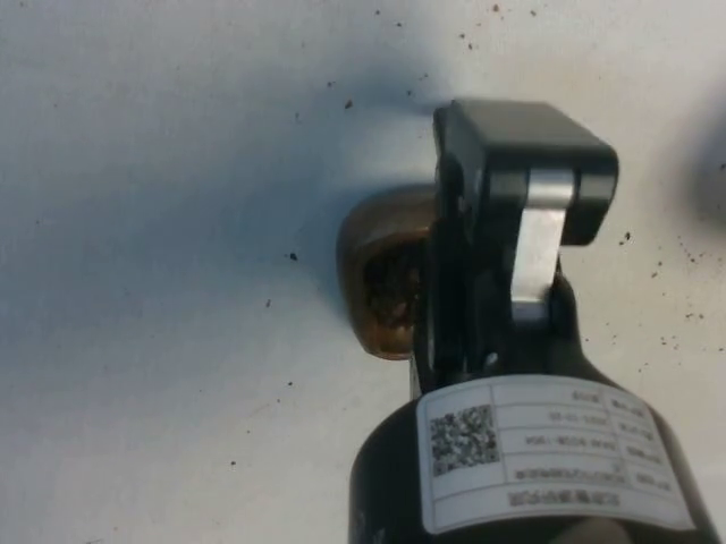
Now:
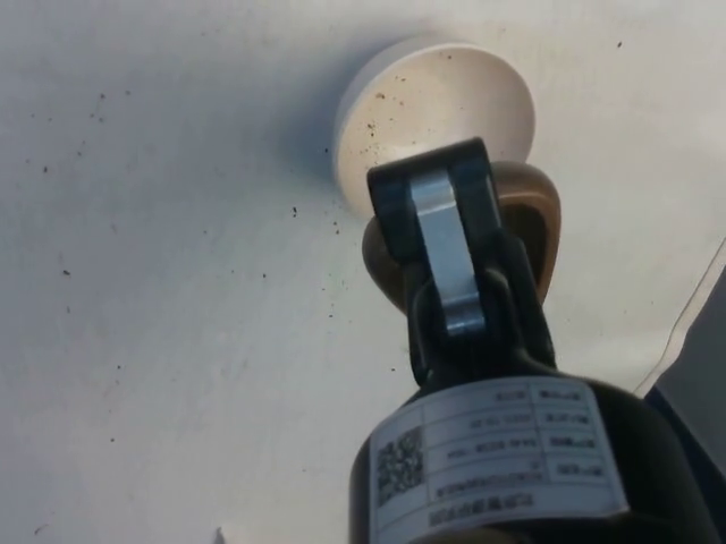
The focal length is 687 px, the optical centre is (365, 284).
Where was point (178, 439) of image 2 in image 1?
[310, 473]
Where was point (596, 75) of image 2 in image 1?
out of view
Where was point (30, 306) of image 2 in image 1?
[221, 289]
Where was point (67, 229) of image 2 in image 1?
[329, 198]
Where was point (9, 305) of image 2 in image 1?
[194, 282]
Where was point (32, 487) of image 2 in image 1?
[105, 499]
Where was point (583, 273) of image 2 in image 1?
out of view
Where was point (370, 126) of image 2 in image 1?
out of view
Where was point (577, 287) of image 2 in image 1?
out of view
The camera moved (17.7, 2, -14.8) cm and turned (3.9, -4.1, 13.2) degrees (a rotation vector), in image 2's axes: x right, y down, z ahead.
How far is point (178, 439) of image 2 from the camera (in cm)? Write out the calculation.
Same point in image 1: (310, 473)
Lens distortion: small
With the camera's turn undone = (310, 473) rotated by (-3.9, 4.1, -13.2) degrees = (409, 526)
Shift in x = 409 - 178 = 231 px
Pixels from centre = 409 - 365 = 44 px
Depth = (focal length · move right - pixels from centre · move ahead) / shift = (687 · 17.7 - 44 · (-14.8)) / 231 = (12159.9 - (-651.2)) / 231 = 12811.1 / 231 = 55.5 cm
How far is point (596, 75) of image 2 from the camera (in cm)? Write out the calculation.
Same point in image 1: out of view, so can't triangulate
Depth ≈ 44.0 cm
